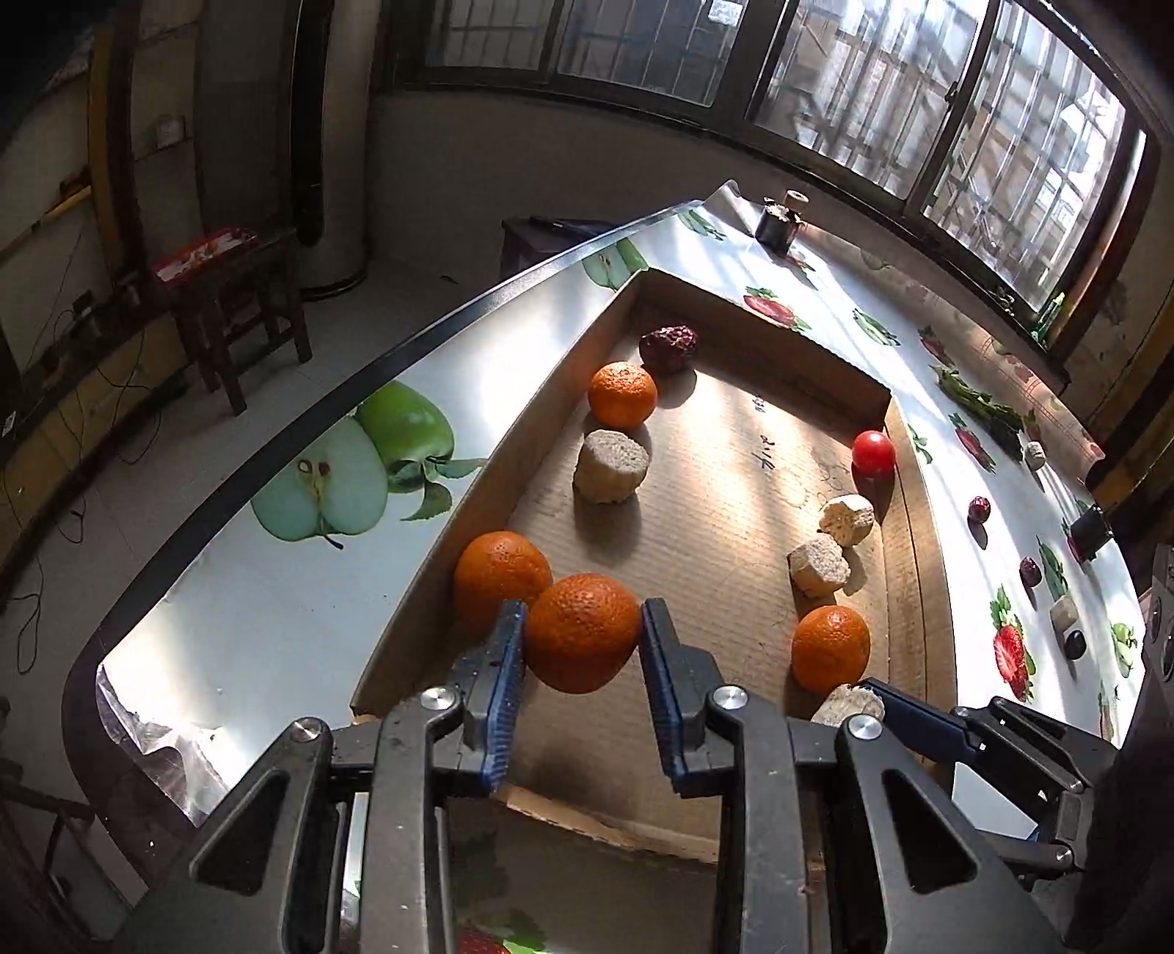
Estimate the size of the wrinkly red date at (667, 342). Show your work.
Physical span: about 2.9 cm
Endpoints: (662, 325), (677, 374)
Apparent span = sqrt((677 - 662)^2 + (374 - 325)^2) = 51 px
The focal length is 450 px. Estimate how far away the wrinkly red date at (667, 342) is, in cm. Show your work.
Depth = focal length * physical span / apparent span = 450 * 2.9 / 51 = 25.6 cm
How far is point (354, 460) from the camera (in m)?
0.162
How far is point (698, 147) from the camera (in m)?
0.979
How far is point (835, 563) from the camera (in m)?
0.176
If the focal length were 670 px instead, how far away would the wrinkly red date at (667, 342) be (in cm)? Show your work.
Depth = focal length * physical span / apparent span = 670 * 2.9 / 51 = 38.1 cm
